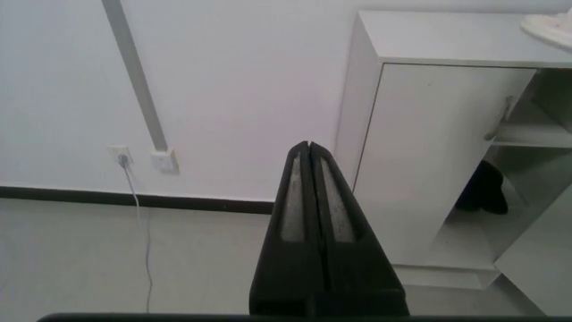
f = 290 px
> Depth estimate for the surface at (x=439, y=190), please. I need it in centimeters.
56.8
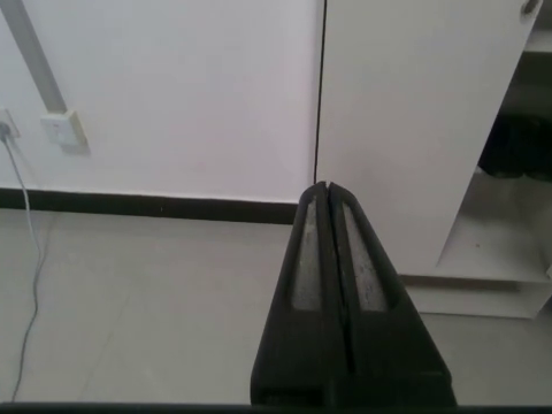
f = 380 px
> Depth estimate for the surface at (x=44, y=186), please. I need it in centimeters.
90.3
